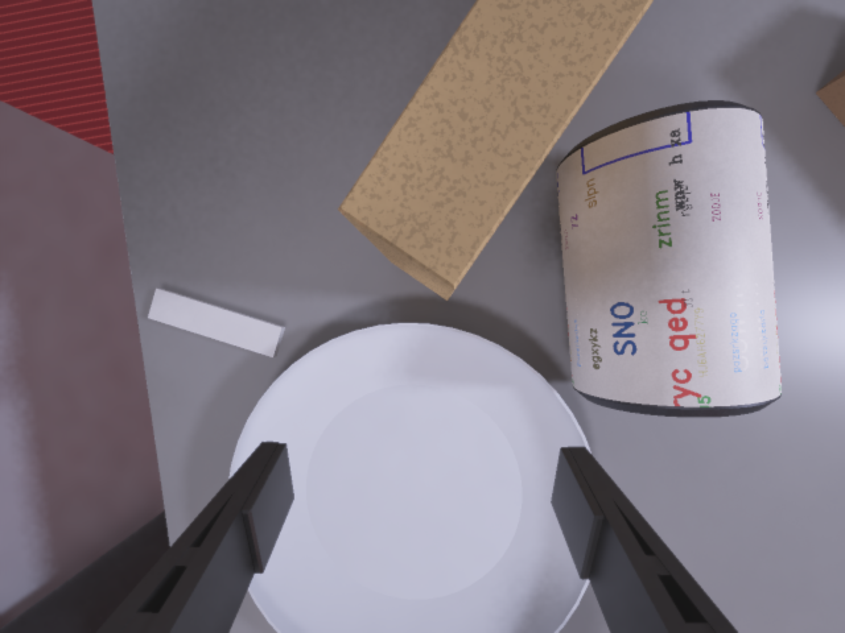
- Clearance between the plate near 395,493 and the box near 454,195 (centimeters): 1.3 centimetres
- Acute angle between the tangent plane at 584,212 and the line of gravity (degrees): 22°
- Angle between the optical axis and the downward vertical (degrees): 3°
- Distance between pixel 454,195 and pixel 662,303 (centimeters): 8.7 centimetres
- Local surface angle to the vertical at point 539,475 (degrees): 72°
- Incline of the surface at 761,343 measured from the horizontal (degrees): 22°
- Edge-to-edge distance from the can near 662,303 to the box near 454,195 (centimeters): 0.6 centimetres
